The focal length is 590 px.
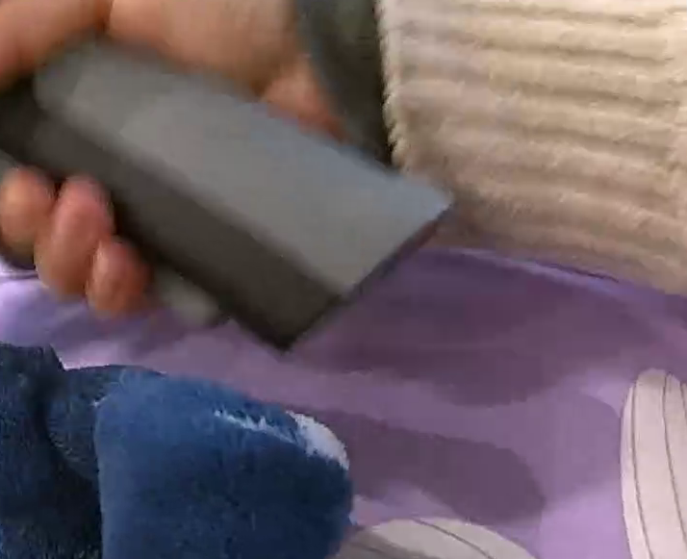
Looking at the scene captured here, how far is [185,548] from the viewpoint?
0.253 feet

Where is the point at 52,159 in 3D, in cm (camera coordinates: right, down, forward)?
(-6.3, -2.9, 11.9)

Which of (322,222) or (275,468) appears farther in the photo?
(322,222)

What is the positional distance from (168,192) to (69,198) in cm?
2.3

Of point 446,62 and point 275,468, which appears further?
point 446,62

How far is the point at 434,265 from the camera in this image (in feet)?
0.642

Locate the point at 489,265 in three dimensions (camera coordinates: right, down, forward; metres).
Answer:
(0.048, -0.006, 0.193)

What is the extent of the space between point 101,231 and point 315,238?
0.153ft

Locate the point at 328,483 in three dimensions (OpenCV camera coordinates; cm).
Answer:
(-0.2, 3.1, 8.7)

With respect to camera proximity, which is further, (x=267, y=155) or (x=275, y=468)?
(x=267, y=155)

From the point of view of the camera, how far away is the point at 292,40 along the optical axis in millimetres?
123

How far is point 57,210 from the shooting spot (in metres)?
0.118

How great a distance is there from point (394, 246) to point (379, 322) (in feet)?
0.259

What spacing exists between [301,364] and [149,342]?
5.8 centimetres

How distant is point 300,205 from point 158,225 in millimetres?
30

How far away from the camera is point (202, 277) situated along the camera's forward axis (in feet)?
0.376

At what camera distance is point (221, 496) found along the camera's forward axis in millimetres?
81

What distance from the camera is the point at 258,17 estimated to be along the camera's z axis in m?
0.122

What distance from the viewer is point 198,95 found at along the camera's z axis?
119 millimetres

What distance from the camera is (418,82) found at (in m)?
0.120

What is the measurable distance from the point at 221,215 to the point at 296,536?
60 millimetres
